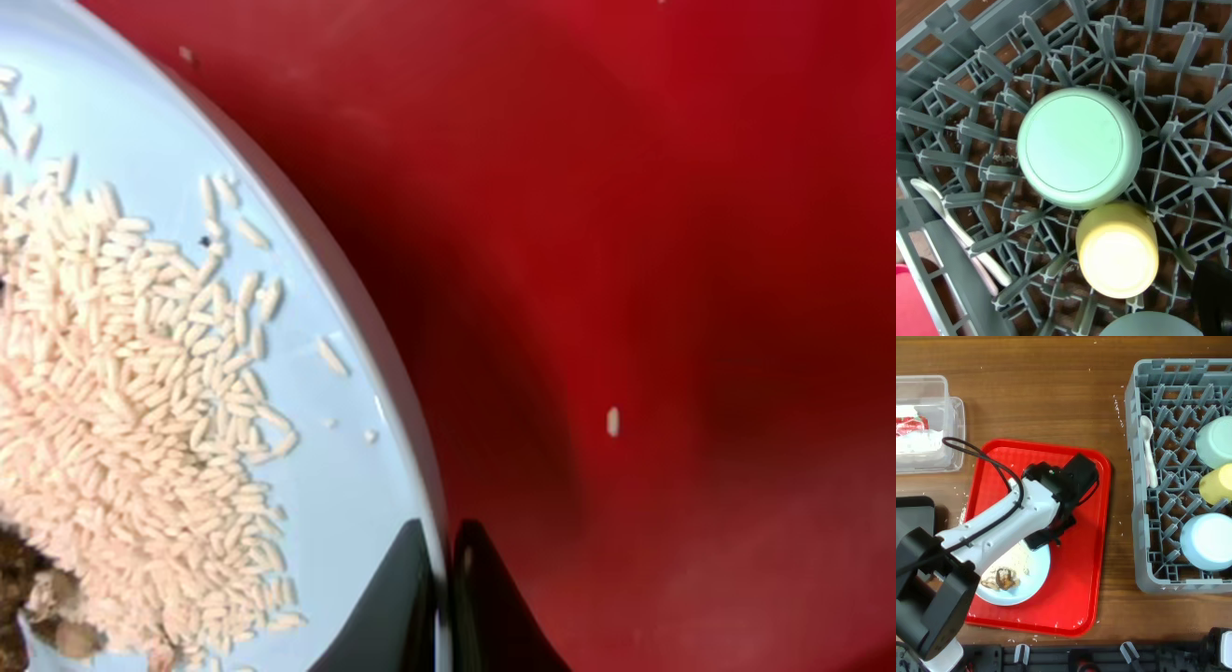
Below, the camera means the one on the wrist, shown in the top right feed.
required jaw opening for the pale green bowl seen at (1079,149)	11 centimeters.
camera range to the pale green bowl seen at (1079,149)	27 centimeters.
